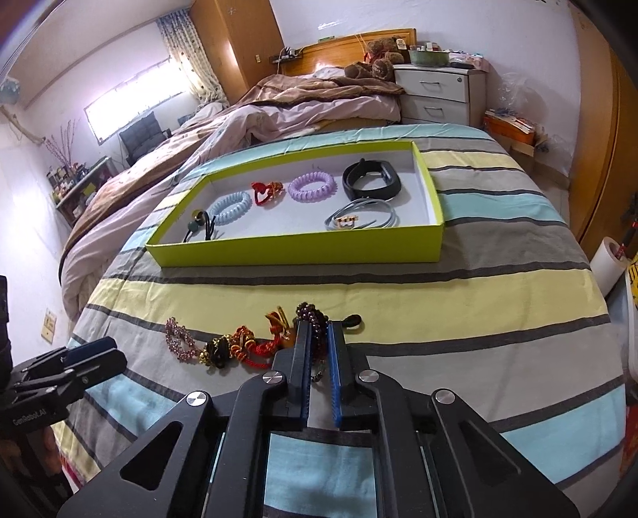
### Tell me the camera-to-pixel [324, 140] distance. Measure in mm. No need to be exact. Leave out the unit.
363

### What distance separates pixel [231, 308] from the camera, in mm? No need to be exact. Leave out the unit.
178

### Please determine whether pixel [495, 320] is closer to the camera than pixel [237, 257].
Yes.

